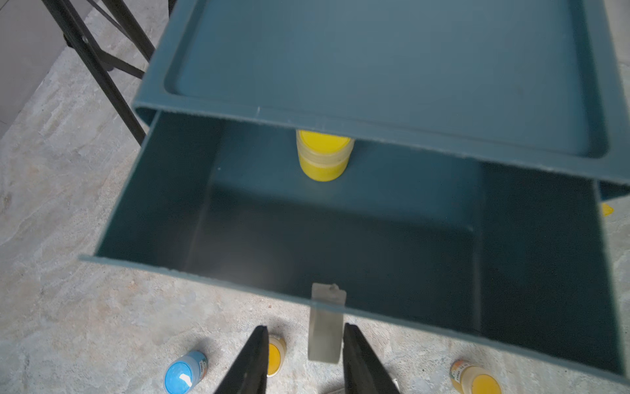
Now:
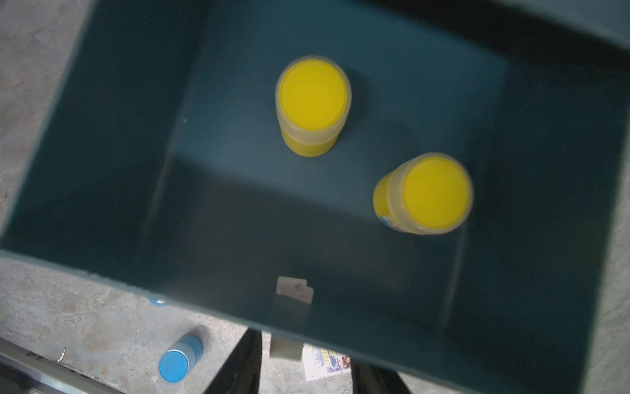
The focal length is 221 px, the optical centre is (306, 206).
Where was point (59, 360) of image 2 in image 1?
out of view
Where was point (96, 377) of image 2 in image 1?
out of view
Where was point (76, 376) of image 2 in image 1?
out of view
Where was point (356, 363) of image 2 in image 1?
on the gripper
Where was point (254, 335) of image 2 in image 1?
on the gripper
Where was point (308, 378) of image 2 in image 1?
out of view
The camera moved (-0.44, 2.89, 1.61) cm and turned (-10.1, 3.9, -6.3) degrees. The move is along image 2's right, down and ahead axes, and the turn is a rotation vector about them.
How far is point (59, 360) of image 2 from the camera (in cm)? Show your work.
In image 1: out of view, so can't triangulate
Depth by eye ≈ 25.4 cm
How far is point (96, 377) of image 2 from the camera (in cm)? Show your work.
In image 1: out of view, so can't triangulate
Depth by eye ≈ 25.3 cm
